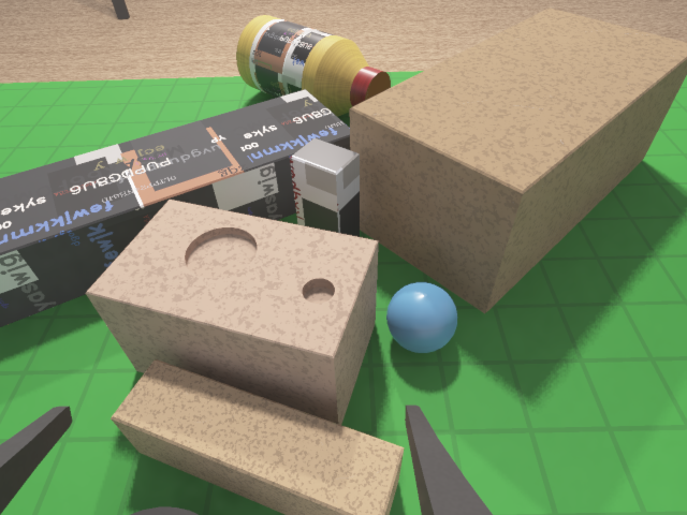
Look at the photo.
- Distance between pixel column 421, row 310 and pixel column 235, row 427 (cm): 8 cm
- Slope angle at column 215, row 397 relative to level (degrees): 0°
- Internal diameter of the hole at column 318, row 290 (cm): 1 cm
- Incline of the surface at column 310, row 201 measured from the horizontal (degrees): 90°
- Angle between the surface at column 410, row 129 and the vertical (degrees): 89°
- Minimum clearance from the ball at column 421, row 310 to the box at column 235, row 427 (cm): 5 cm
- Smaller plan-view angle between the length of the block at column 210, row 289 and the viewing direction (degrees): 71°
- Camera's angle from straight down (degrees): 44°
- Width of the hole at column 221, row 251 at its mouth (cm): 3 cm
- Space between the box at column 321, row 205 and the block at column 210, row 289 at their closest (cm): 3 cm
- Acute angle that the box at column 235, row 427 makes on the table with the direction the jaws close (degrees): 21°
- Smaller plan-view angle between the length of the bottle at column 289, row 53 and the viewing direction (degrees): 49°
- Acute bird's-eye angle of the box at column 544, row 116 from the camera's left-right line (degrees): 44°
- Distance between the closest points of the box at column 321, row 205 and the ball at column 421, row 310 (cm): 5 cm
